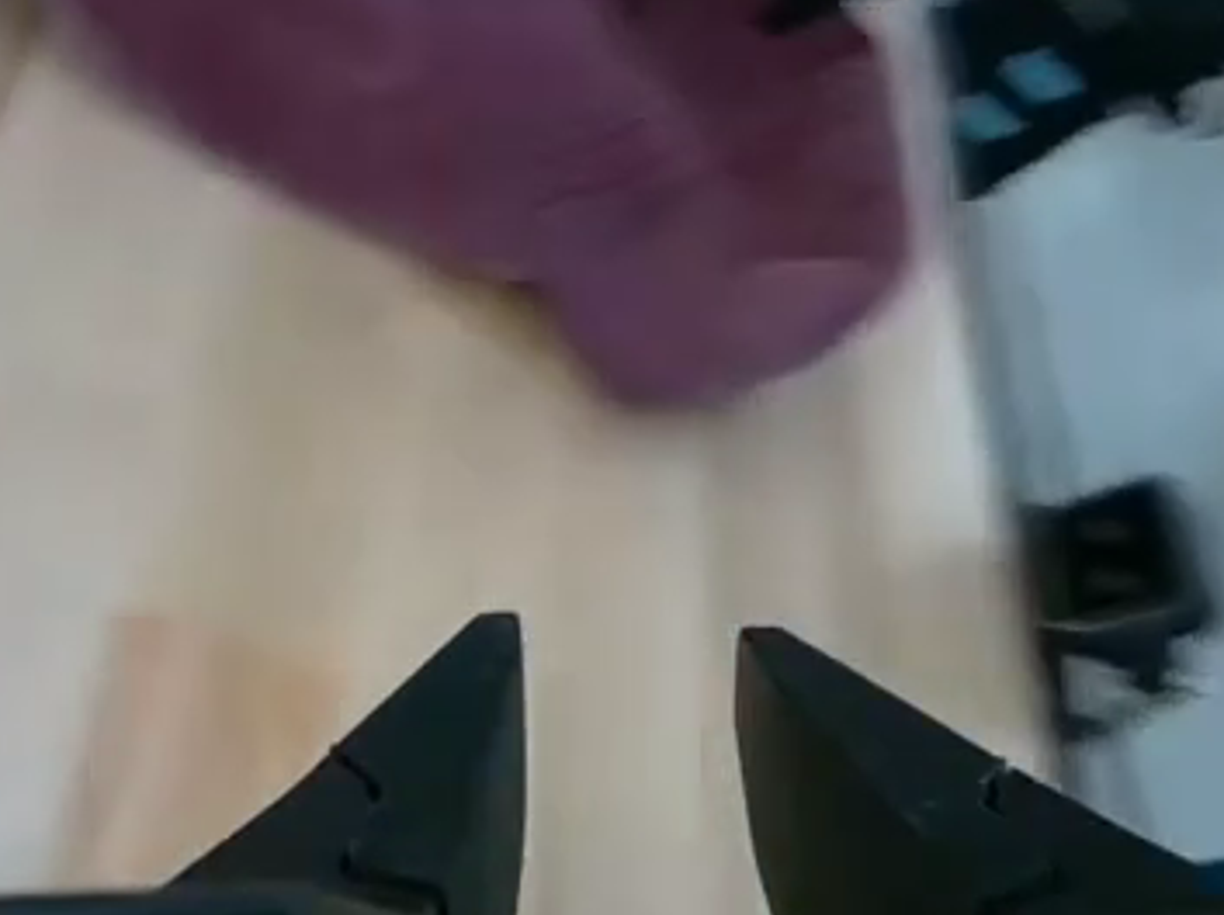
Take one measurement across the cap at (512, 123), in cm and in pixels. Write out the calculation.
True size ~ 19.9 cm
Edge pixels: (168, 123), (892, 123)
Apparent size = 892 - 168 = 724 px
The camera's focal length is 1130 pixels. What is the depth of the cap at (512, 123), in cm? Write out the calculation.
Depth = focal length * true size / apparent size = 1130 * 19.9 / 724 = 31.1 cm
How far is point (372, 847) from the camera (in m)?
0.064
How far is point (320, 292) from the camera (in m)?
0.306
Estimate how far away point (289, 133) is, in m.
0.298
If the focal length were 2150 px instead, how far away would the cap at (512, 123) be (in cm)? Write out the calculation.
Depth = focal length * true size / apparent size = 2150 * 19.9 / 724 = 59.1 cm
